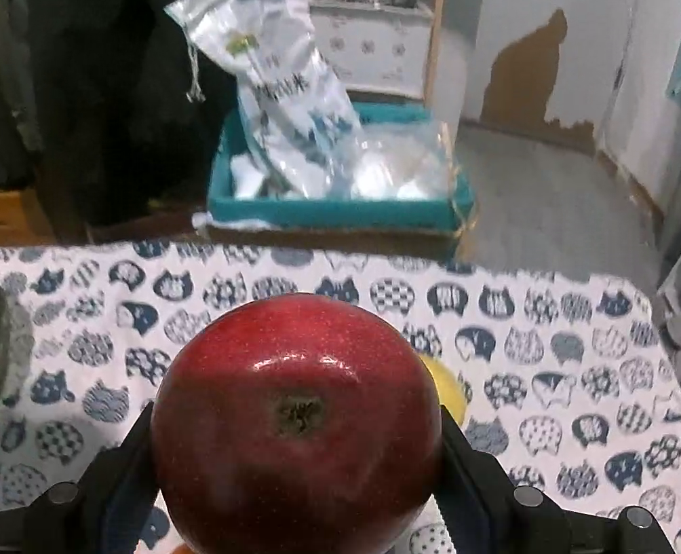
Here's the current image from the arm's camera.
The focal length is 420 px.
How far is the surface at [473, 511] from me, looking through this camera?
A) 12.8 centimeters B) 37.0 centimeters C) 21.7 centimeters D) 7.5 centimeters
D) 7.5 centimeters
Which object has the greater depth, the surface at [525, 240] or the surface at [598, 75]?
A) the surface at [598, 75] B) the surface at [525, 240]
A) the surface at [598, 75]
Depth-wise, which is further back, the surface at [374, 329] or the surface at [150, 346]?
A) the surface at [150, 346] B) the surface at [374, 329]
A) the surface at [150, 346]
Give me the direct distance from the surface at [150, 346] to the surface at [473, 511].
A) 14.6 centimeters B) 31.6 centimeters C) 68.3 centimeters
B) 31.6 centimeters
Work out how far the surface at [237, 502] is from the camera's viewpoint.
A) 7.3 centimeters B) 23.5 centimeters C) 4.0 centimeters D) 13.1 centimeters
A) 7.3 centimeters
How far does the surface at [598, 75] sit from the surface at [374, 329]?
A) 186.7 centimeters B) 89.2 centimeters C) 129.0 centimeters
A) 186.7 centimeters
